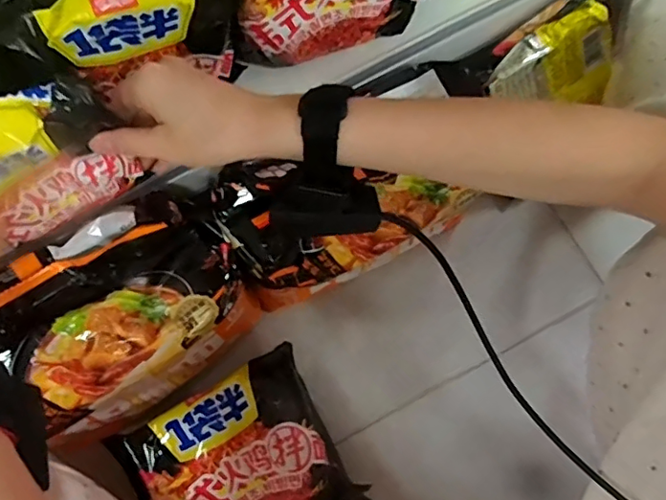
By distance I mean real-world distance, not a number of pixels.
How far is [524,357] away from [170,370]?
34.9cm

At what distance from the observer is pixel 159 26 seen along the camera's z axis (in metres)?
0.367

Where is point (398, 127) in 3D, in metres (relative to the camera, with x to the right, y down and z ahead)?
(0.036, -0.067, 0.313)

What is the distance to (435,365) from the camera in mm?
556

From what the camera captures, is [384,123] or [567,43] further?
[567,43]

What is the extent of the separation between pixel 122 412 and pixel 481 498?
354 mm

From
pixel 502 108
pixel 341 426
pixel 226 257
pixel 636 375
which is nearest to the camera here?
pixel 502 108

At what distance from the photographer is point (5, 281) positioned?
0.420m

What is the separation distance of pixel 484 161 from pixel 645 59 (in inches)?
9.97

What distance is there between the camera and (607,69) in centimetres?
57.8

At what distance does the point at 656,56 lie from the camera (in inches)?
17.82

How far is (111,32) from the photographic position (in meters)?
0.355

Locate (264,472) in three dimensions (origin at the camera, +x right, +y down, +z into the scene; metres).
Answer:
(-0.059, 0.189, 0.447)

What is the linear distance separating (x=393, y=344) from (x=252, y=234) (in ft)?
0.711

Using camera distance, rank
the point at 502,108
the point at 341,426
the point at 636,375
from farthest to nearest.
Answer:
the point at 341,426, the point at 636,375, the point at 502,108

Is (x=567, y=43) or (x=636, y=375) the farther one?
(x=567, y=43)

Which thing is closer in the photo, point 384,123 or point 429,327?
point 384,123

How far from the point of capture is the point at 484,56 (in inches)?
20.85

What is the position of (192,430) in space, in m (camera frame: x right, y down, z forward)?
(-0.123, 0.158, 0.459)

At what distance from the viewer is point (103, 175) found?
383 mm

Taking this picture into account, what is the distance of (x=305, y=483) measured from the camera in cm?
44.4

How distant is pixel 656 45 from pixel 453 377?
334mm

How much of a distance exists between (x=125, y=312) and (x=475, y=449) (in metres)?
0.363
